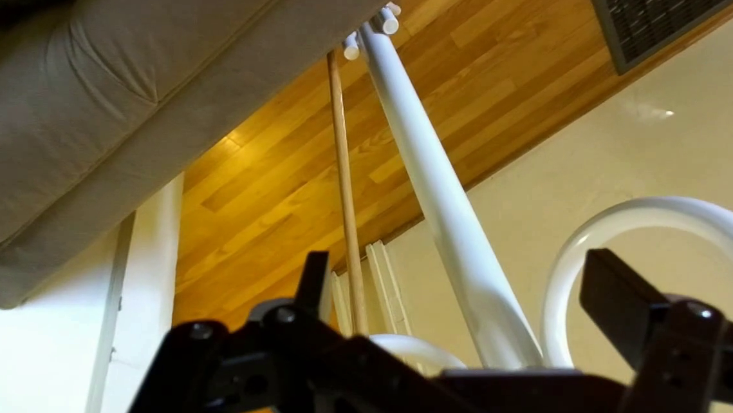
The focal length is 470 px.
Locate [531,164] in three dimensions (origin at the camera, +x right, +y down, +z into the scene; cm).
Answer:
(50.9, -12.9, 145.4)

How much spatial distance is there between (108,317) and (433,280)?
100.1 centimetres

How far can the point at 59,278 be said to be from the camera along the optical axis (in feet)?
2.059

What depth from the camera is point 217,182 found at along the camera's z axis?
1331mm

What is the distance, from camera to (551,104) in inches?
53.70

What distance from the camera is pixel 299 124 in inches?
49.01

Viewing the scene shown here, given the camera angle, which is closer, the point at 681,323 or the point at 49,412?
the point at 681,323

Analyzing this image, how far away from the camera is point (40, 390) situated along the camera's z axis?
1.747 ft

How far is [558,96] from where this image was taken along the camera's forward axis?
135.1 cm

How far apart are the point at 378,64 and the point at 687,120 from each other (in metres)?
1.104

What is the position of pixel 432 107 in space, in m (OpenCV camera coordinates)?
(0.182, -0.272, 1.293)

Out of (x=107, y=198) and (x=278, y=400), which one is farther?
(x=107, y=198)

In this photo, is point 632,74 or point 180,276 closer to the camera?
point 632,74

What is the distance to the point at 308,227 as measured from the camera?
1524 millimetres

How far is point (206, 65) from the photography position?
376 mm

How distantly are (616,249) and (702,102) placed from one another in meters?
0.448

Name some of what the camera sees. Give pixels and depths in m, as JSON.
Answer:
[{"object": "floor", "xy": [264, 191], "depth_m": 1.386}, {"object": "coat rack", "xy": [441, 196], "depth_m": 0.378}]

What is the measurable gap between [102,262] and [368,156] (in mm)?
814
